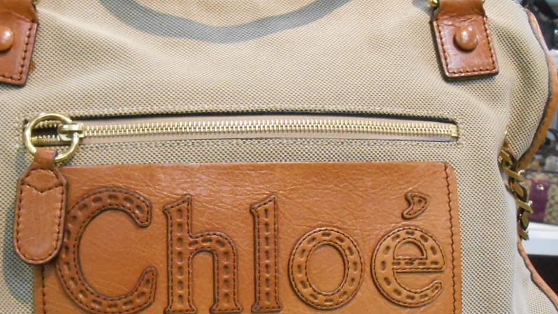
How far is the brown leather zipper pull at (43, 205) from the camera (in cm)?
37.1
